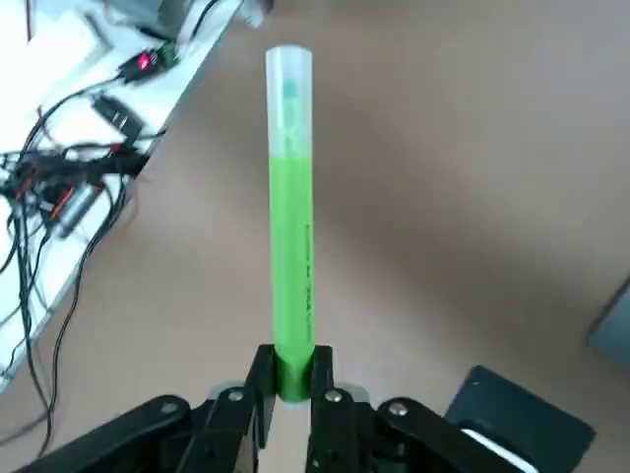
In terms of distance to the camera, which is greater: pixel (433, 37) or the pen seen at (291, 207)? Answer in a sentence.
For pixel (433, 37) versus the pen seen at (291, 207), the deeper object is pixel (433, 37).
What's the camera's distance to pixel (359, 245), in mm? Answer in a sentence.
In this image, the depth of pixel (359, 245) is roughly 504 mm.
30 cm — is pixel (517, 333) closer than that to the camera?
no
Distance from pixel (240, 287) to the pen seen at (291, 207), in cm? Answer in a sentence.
Going straight from the pen seen at (291, 207) to pixel (240, 287) covers 41.5 cm.
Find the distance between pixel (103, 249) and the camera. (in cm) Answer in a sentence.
From the viewpoint of this photo, pixel (103, 249) is 56.1 cm away.
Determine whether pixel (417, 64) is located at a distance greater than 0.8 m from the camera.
no
